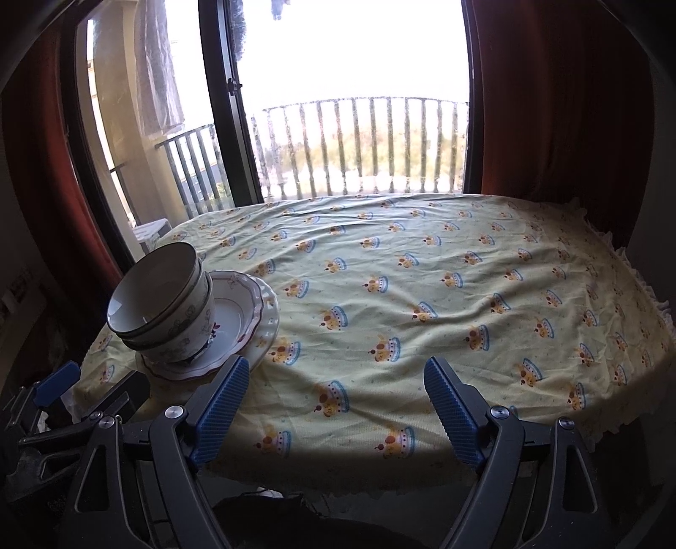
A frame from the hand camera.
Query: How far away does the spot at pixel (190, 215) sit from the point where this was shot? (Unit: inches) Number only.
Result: 94.3
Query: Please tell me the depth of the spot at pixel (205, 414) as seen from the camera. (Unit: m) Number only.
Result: 0.074
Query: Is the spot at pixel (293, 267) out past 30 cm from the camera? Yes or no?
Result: Yes
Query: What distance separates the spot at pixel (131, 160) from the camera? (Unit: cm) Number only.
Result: 167.9
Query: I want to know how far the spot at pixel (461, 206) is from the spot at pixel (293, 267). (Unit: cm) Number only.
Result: 42.7
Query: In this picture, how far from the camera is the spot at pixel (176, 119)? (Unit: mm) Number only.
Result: 876
